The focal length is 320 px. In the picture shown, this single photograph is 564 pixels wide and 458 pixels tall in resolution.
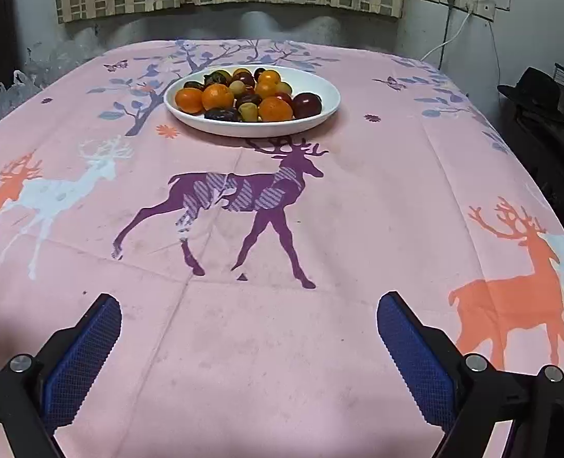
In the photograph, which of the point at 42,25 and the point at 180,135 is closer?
the point at 180,135

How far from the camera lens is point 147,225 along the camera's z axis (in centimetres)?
27.2

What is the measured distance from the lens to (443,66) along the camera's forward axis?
3.431 ft

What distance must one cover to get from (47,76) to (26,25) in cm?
51.0

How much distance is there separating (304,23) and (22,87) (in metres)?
1.194

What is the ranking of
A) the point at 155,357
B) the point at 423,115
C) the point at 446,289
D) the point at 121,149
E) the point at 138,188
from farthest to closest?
the point at 423,115
the point at 121,149
the point at 138,188
the point at 446,289
the point at 155,357

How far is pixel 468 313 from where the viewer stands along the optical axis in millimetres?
214

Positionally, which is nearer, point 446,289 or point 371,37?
point 446,289

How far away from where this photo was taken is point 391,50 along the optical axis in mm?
1051

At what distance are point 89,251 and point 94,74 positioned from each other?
1.775 ft

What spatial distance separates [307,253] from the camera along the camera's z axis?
257 mm

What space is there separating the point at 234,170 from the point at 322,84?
24.7 centimetres

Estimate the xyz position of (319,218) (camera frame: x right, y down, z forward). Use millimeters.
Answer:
(34, -9, 287)

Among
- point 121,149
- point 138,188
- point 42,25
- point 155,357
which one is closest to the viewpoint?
point 155,357

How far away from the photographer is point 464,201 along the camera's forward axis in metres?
0.309

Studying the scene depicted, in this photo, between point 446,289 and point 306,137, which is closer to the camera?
point 446,289

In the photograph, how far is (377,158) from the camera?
1.191 feet

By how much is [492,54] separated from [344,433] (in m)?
1.418

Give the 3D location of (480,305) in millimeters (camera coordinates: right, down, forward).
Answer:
(161, 64, 219)

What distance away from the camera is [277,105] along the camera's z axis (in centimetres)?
37.8

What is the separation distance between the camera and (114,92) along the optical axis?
1.604 ft

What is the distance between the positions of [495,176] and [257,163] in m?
0.306

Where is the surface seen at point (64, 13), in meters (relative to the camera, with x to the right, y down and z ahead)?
(-0.925, -0.926, 0.908)
